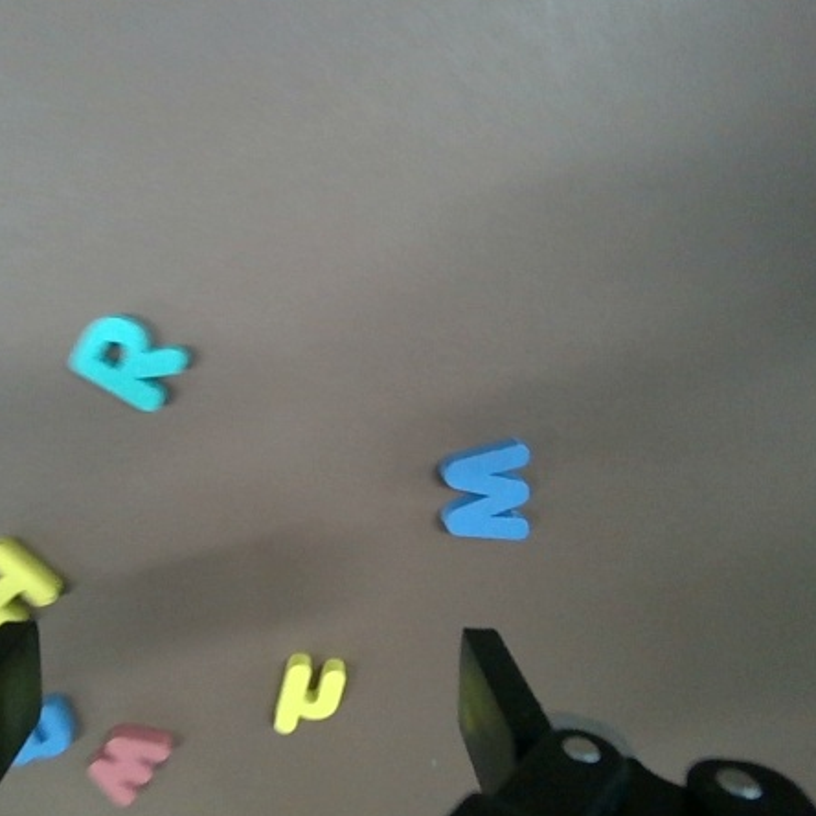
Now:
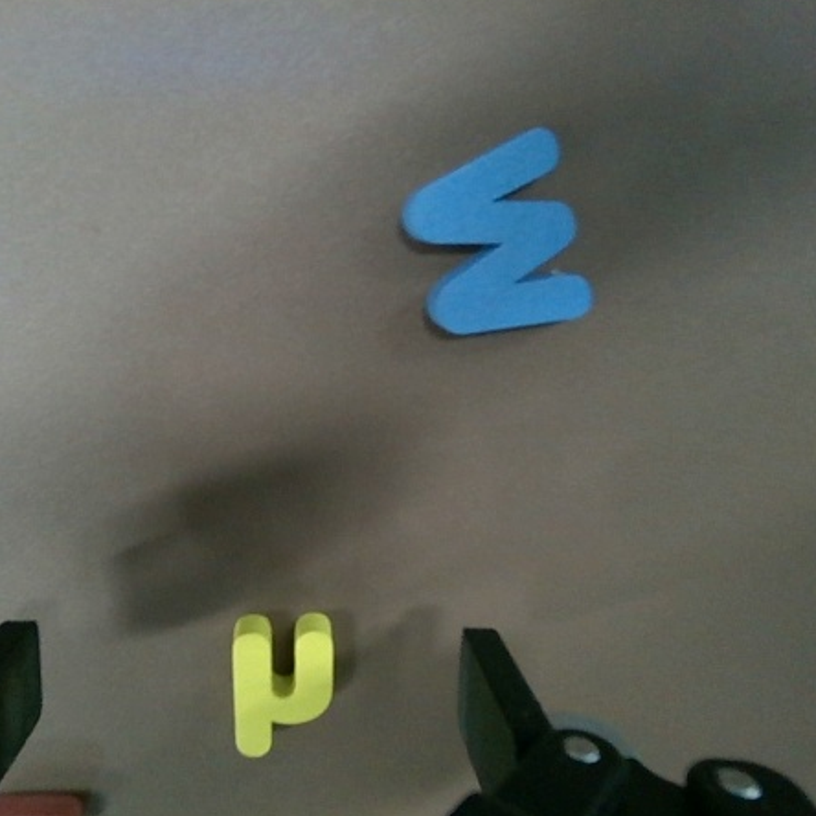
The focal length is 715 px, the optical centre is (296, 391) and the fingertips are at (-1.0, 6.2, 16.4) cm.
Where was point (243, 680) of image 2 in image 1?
[288, 688]
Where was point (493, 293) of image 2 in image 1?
[479, 518]
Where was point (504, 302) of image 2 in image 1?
[483, 524]
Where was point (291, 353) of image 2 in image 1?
[362, 521]
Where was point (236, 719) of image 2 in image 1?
[278, 709]
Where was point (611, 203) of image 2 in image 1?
[551, 485]
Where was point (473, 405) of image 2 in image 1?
[454, 569]
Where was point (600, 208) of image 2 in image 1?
[544, 490]
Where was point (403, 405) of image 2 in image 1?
[416, 560]
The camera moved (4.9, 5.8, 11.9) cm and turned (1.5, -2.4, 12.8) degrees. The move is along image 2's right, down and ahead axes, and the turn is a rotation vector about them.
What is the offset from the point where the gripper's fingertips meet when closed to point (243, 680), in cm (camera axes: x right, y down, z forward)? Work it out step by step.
Same point in image 1: (288, 688)
Lens distortion: small
With the camera's turn undone = (288, 688) rotated by (-1.5, 2.4, -12.8) degrees = (387, 702)
Disparity in x = 387 − 243 = 144 px
Pixels from centre = 387 − 296 = 91 px
Depth = (focal length × move right − pixels from centre × move ahead) / disparity = (715 × 4.9 − 91 × 11.9) / 144 = (3503.5 − 1082.9) / 144 = 2420.6 / 144 = 16.8 cm
Right of the camera = (x − centre x) × depth / focal length = (243 − 296) × 16.8 / 715 = -1.2 cm
Down from the camera = (y − centre y) × depth / focal length = (680 − 391) × 16.8 / 715 = 6.8 cm
From the fingertips = (right, down, depth) − fingertips = (-1.2, 6.8, 16.8) − (-1.0, 6.2, 16.4) = (-0.2, 0.6, 0.4) cm
Between the fingers? yes
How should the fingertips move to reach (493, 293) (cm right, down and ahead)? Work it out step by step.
Same point in image 1: (479, 518)
Lens distortion: small
With the camera's turn undone = (479, 518) rotated by (-1.5, 2.4, -12.8) degrees = (538, 491)
Disparity in y = 491 − 293 = 198 px
Pixels from centre = 491 − 391 = 100 px
Depth = (focal length × move down − pixels from centre × move ahead) / disparity = (715 × 5.8 − 100 × 11.9) / 198 = (4147 − 1190) / 198 = 2957 / 198 = 14.9 cm
Right of the camera = (x − centre x) × depth / focal length = (493 − 296) × 14.9 / 715 = 4.1 cm
Down from the camera = (y − centre y) × depth / focal length = (293 − 391) × 14.9 / 715 = -2.0 cm
From the fingertips = (right, down, depth) − fingertips = (4.1, -2.0, 14.9) − (-1.0, 6.2, 16.4) = (5.1, -8.2, -1.5) cm
Between the fingers? no
